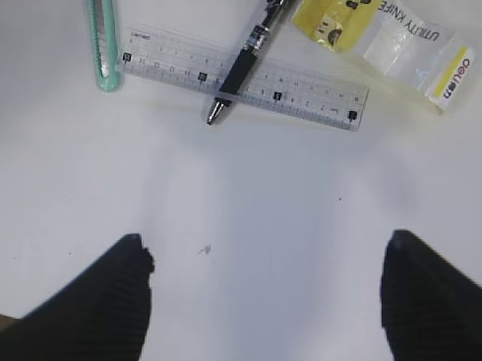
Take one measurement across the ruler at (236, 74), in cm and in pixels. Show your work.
Actual span ≈ 16.0 cm
Edges: (121, 45), (363, 108)
Apparent span = √((363 - 121)² + (108 - 45)²) = 250 px
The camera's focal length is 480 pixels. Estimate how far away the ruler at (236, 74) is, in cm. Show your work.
Depth = focal length × actual span / apparent span = 480 × 16.0 / 250 = 30.7 cm
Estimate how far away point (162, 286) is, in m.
0.319
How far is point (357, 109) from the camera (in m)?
0.311
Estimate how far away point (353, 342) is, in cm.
30.1
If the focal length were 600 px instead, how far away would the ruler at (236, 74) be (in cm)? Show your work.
Depth = focal length × actual span / apparent span = 600 × 16.0 / 250 = 38.4 cm
